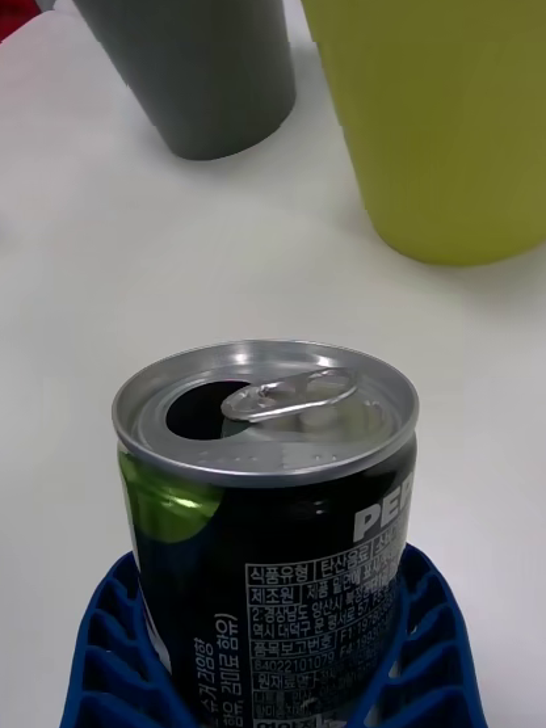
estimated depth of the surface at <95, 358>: 439 millimetres.
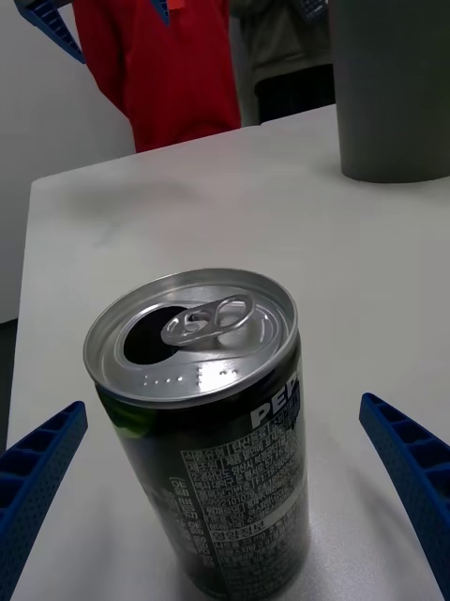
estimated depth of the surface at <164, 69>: 992 millimetres.
